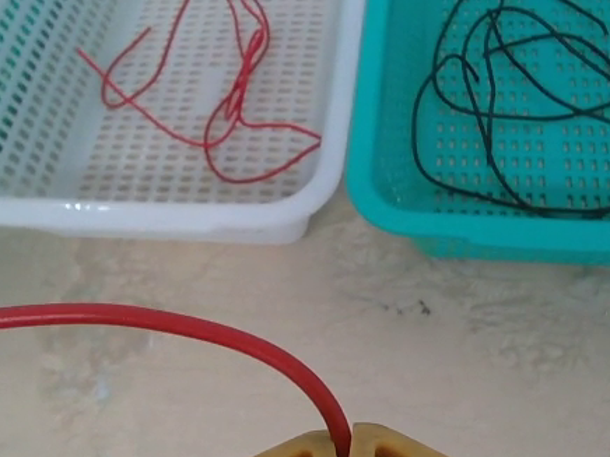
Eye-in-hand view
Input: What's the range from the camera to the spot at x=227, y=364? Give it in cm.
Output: 35.7cm
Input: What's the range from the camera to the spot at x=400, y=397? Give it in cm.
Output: 32.9cm
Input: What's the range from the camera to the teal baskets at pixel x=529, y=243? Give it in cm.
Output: 25.1cm
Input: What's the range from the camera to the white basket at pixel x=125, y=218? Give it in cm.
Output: 29.4cm
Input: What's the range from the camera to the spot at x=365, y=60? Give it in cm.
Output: 31.9cm
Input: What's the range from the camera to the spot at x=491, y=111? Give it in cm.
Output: 39.5cm
